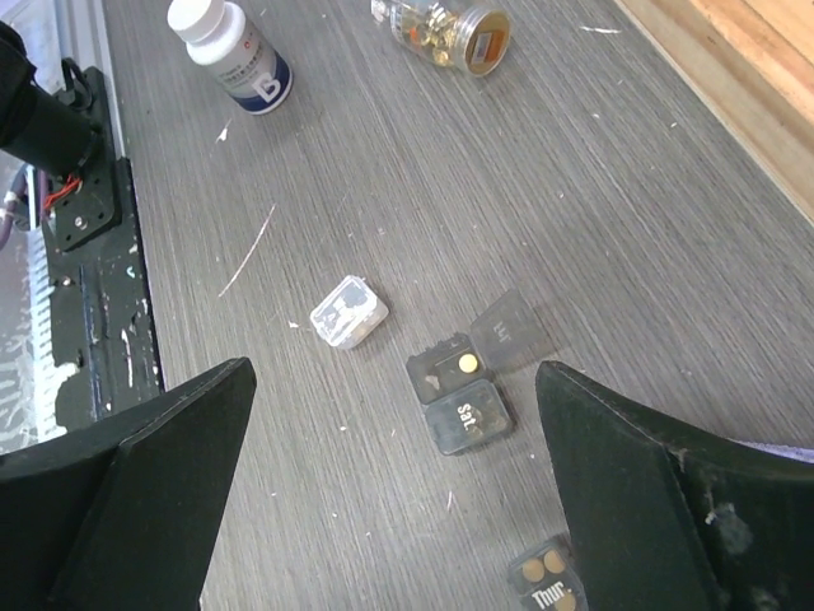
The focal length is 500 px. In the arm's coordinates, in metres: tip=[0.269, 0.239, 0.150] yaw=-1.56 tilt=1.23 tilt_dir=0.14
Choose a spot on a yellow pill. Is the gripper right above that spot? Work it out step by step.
Yellow pill: pixel (467, 363)
Going straight down, the gripper lands at: (471, 416)
Error right in the picture ≈ -0.003 m
Error up in the picture ≈ 0.030 m
Picture right, in the arm's axes = (cos(yaw), sin(yaw)) = (cos(-1.56), sin(-1.56)) = (0.011, -1.000)
Picture up, in the arm's axes = (-sin(yaw), cos(yaw)) = (1.000, 0.011)
Move = error right × picture right + error up × picture up = -0.003 × (0.011, -1.000) + 0.030 × (1.000, 0.011) = (0.030, 0.003) m
Goal = tip + move = (0.269, 0.239) + (0.030, 0.003) = (0.299, 0.242) m
Distance to move = √(0.030² + 0.003²) = 0.030 m
Lined up (within 0.02 m)? 0.030 ≥ 0.02, so no
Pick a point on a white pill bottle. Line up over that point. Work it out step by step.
White pill bottle: pixel (224, 43)
Going straight down, the gripper lands at: (471, 416)
Error right in the picture ≈ -0.149 m
Error up in the picture ≈ 0.251 m
Picture right, in the arm's axes = (cos(yaw), sin(yaw)) = (cos(-1.56), sin(-1.56)) = (0.011, -1.000)
Picture up, in the arm's axes = (-sin(yaw), cos(yaw)) = (1.000, 0.011)
Move = error right × picture right + error up × picture up = -0.149 × (0.011, -1.000) + 0.251 × (1.000, 0.011) = (0.249, 0.152) m
Goal = tip + move = (0.269, 0.239) + (0.249, 0.152) = (0.518, 0.391) m
Distance to move = √(0.249² + 0.152²) = 0.292 m
Lined up already (within 0.02 m)? 0.292 ≥ 0.02, so no
